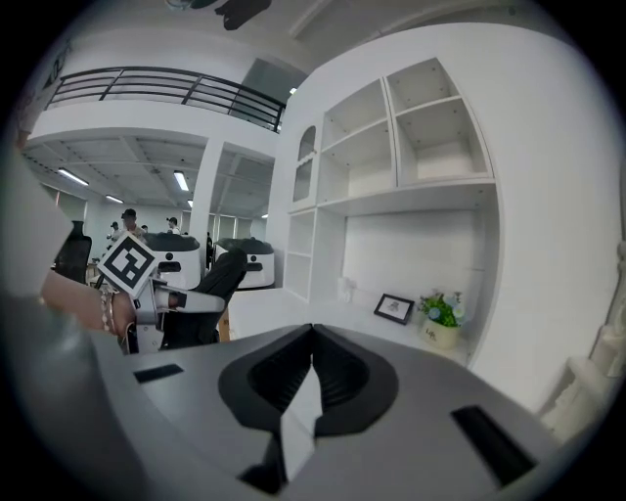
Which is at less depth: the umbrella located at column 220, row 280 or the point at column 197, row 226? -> umbrella located at column 220, row 280
